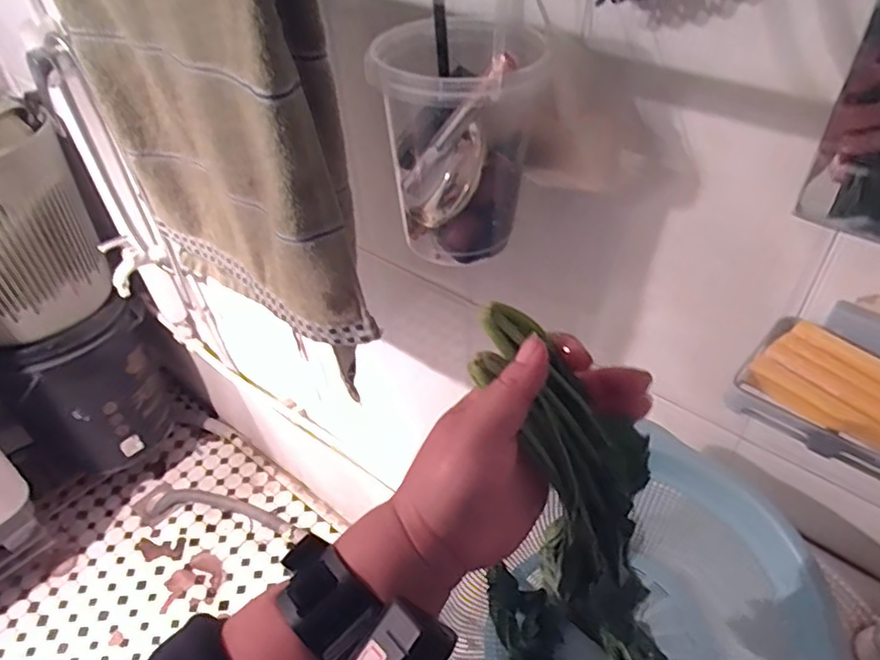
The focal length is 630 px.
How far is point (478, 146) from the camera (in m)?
0.406
